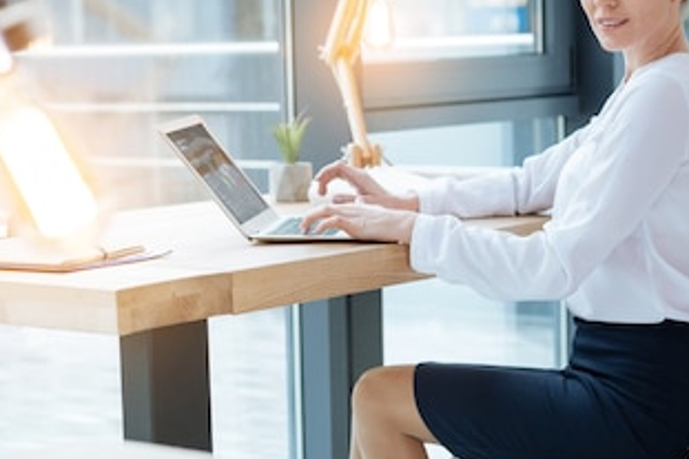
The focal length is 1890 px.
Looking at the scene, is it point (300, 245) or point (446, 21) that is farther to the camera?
point (446, 21)

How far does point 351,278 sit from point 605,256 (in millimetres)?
382

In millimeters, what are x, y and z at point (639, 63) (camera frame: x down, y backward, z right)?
(-262, -3006, 465)

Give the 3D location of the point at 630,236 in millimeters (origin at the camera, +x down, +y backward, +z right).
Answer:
(10, -2839, 427)

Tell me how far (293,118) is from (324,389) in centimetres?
60

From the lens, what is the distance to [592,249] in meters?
2.77

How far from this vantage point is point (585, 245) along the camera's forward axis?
277 cm

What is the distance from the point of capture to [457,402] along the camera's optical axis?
9.46 ft

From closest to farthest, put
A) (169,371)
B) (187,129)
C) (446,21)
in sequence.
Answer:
(169,371)
(187,129)
(446,21)

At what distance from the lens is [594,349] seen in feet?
9.49

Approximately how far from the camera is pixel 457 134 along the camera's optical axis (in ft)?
15.4

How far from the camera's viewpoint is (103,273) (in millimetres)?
2657

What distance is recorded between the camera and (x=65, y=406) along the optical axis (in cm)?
374

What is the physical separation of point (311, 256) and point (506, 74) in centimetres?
206

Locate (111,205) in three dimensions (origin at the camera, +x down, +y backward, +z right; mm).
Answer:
(-49, -3765, -465)

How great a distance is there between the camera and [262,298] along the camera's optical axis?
270 cm

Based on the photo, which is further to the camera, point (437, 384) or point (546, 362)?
point (546, 362)

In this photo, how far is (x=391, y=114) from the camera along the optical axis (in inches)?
172

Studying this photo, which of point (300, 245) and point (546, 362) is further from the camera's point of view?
point (546, 362)

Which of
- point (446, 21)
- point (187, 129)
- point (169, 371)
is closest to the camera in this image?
point (169, 371)

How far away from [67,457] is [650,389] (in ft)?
4.37

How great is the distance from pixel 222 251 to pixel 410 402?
373 mm

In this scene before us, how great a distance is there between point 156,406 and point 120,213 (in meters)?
1.03
